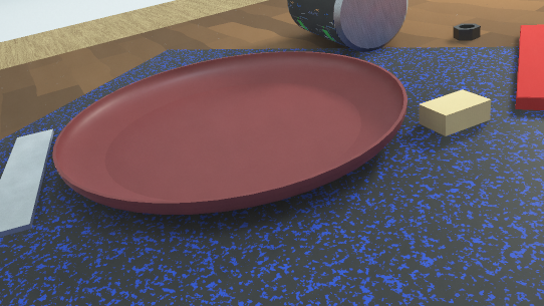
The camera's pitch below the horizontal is 28°.
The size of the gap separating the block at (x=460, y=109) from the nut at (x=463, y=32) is 15.1 cm.
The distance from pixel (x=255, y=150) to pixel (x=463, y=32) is 25.1 cm.
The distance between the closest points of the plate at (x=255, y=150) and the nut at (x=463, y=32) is 12.7 cm.
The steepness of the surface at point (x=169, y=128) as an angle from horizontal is 0°.
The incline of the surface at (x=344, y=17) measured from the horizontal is 90°.
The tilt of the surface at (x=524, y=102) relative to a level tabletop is 88°.
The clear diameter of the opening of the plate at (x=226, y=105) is 22.3 cm.
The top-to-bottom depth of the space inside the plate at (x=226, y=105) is 1.8 cm.
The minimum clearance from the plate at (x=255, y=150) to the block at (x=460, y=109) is 0.8 cm.
